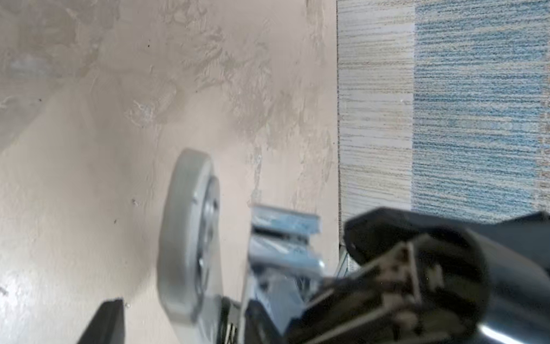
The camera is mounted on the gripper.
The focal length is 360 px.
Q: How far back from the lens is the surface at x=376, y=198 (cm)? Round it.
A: 71 cm.
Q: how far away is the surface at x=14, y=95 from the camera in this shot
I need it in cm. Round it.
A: 12 cm.
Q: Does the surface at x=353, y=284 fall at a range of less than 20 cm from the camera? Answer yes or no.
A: Yes.
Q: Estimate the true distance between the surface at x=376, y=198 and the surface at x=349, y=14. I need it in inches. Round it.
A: 12 in.
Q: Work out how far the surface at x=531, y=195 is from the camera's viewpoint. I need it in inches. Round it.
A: 25 in.
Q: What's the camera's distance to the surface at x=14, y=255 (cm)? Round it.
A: 13 cm.
